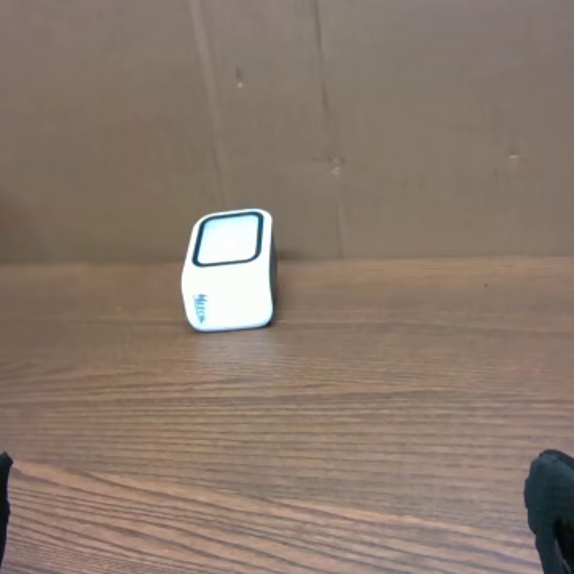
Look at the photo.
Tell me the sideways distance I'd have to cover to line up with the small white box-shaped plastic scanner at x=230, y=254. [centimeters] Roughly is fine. Roughly 5 cm left for the small white box-shaped plastic scanner at x=230, y=254.
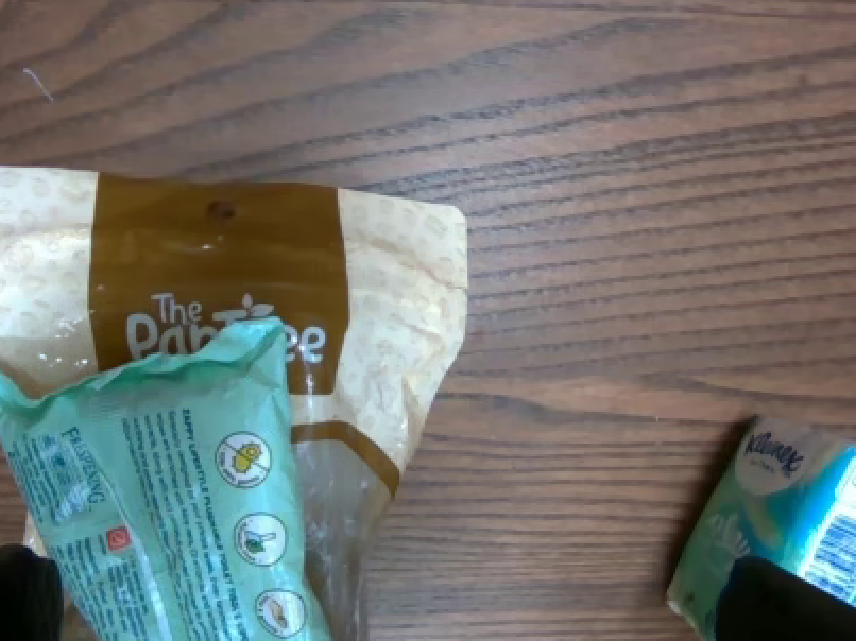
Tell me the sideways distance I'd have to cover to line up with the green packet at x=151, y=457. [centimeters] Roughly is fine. Roughly 5 cm left for the green packet at x=151, y=457.
